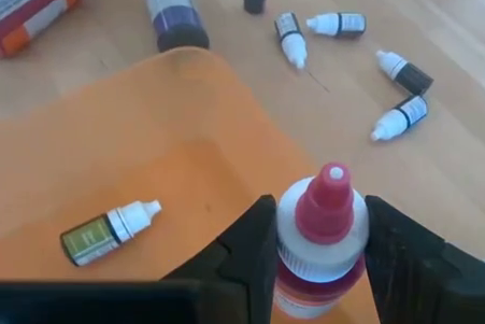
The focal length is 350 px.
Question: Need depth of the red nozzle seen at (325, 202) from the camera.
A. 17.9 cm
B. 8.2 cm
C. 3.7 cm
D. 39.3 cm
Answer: B.

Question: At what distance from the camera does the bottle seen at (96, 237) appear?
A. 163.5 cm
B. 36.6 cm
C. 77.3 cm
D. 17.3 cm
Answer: D.

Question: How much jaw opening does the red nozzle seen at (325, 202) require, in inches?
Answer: 0.5 in

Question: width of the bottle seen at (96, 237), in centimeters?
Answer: 1.8 cm

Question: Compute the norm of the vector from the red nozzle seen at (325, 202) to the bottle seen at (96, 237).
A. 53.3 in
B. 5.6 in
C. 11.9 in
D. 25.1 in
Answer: B.

